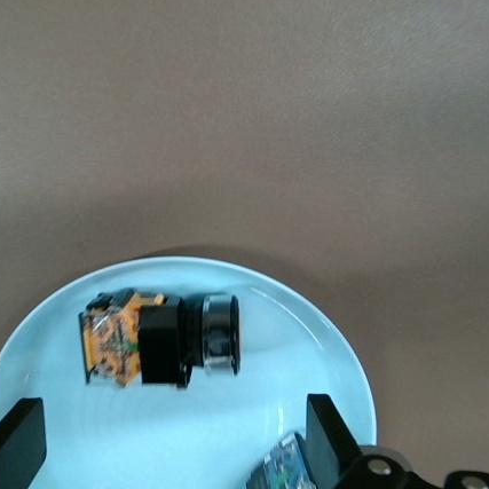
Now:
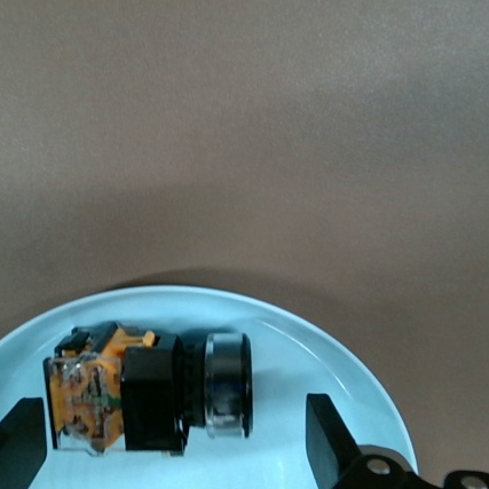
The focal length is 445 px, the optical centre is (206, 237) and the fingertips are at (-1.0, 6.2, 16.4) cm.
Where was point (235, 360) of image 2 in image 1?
[226, 314]
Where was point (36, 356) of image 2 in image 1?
[70, 315]
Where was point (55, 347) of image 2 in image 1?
[86, 306]
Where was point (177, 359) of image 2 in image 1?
[181, 315]
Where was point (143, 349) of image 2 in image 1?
[155, 307]
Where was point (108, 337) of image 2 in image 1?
[127, 298]
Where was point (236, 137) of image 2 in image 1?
[226, 140]
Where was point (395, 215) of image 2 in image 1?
[355, 201]
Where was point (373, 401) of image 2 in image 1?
[340, 354]
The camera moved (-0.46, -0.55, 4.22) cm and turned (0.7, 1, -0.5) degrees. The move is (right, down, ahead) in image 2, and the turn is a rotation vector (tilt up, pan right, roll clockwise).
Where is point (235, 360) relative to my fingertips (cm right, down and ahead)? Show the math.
Same point in image 1: (226, 314)
Lens distortion: small
Without the rotation = (226, 314) rotated by (-0.7, -1, 0.5) degrees = (218, 320)
Shift in y = 320 - 360 = -40 px
Pixels from centre = 320 - 237 = 83 px
Depth = (focal length · move down - pixels from centre · move ahead) / shift = (445 · (-0.55) - 83 · 4.22) / (-40) = (-244.75 - 350.26) / (-40) = -595.01 / (-40) = 14.9 cm
Right of the camera = (x - centre x) · depth / focal length = (235 - 206) · 14.9 / 445 = 1.0 cm
Down from the camera = (y - centre y) · depth / focal length = (360 - 237) · 14.9 / 445 = 4.1 cm
From the fingertips = (right, down, depth) - fingertips = (1.0, 4.1, 14.9) - (-1.0, 6.2, 16.4) = (2.0, -2.1, -1.5) cm
Between the fingers? no
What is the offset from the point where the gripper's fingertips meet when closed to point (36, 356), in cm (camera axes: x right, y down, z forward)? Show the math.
Same point in image 1: (70, 315)
Lens distortion: small
Without the rotation = (70, 315) rotated by (-0.7, -1, 0.5) degrees = (60, 320)
Shift in y = 320 - 356 = -36 px
Pixels from centre = 320 - 237 = 83 px
Depth = (focal length · move down - pixels from centre · move ahead) / shift = (445 · (-0.55) - 83 · 4.22) / (-36) = (-244.75 - 350.26) / (-36) = -595.01 / (-36) = 16.5 cm
Right of the camera = (x - centre x) · depth / focal length = (36 - 206) · 16.5 / 445 = -6.3 cm
Down from the camera = (y - centre y) · depth / focal length = (356 - 237) · 16.5 / 445 = 4.4 cm
From the fingertips = (right, down, depth) - fingertips = (-6.3, 4.4, 16.5) - (-1.0, 6.2, 16.4) = (-5.3, -1.8, 0.1) cm
Between the fingers? no
